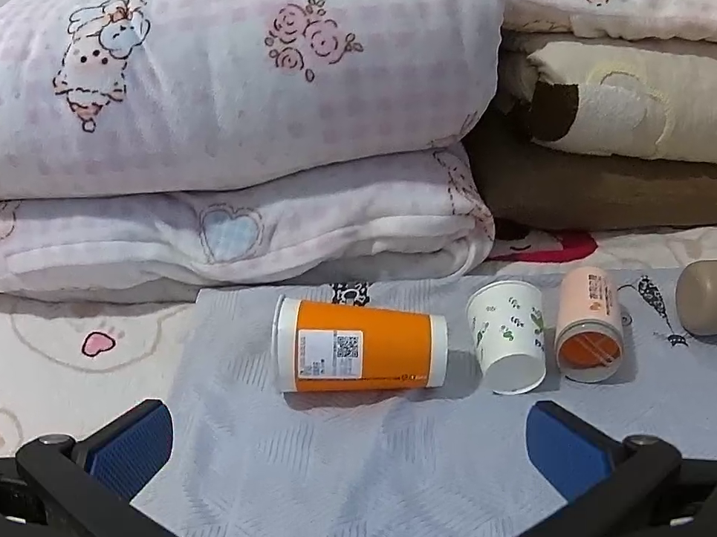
[request] If the orange paper cup near 326,345 shifted slightly left in the frame, would the horizontal distance between the orange paper cup near 326,345 and the small white leaf-print cup near 507,308 shrink?
[reply] no
[request] If the orange paper cup near 326,345 and the small white leaf-print cup near 507,308 are sorted by x with reverse=False, which ends up last, the orange paper cup near 326,345 or the small white leaf-print cup near 507,308?
[reply] the small white leaf-print cup
